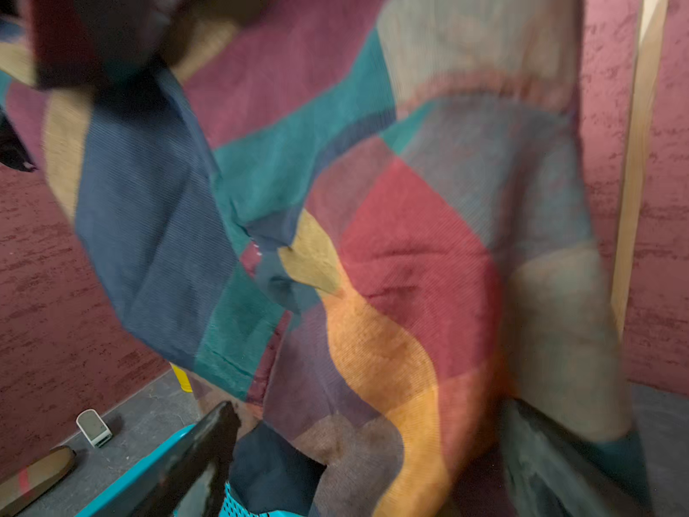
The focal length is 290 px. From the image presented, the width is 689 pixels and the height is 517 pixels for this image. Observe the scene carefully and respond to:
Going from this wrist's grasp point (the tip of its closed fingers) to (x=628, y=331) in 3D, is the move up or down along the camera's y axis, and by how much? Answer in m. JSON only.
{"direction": "down", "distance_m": 0.052}

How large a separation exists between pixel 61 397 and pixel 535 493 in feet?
2.891

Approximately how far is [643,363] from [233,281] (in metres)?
0.569

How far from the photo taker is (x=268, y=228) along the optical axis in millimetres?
146

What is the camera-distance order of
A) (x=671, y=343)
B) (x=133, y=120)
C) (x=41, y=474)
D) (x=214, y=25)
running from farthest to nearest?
(x=41, y=474) → (x=671, y=343) → (x=133, y=120) → (x=214, y=25)

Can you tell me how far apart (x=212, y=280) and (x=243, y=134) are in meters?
0.083

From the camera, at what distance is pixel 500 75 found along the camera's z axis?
0.063 m

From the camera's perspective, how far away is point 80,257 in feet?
2.108

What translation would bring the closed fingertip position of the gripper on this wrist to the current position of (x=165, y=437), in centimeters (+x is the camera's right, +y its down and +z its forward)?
(-32.3, 24.7, 44.7)

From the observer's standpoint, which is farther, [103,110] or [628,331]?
[628,331]

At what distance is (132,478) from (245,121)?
1.409ft

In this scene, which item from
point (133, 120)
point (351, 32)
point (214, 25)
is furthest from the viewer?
point (133, 120)

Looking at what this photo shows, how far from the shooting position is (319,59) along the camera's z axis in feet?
0.344

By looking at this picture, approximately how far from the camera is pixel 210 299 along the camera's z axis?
7.09 inches

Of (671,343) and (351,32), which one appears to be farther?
(671,343)

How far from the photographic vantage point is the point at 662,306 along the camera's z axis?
1.179ft

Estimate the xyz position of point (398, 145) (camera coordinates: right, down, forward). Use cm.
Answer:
(1.5, -2.9, 7.8)

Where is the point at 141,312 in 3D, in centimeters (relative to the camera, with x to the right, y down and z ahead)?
(-12.6, 3.1, 19.2)

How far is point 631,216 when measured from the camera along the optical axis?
0.231 m

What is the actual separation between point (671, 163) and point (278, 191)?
1.465 ft

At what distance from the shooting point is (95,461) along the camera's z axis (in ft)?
1.754

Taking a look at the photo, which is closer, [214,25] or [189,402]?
[214,25]

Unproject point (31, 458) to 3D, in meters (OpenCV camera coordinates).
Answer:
(-0.615, 0.368, 0.626)

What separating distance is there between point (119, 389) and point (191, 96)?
2.678ft

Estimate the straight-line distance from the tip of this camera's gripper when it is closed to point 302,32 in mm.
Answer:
129

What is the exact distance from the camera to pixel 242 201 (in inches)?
5.76

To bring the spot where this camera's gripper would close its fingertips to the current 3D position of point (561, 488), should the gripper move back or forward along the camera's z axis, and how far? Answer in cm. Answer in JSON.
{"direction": "back", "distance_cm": 3.3}
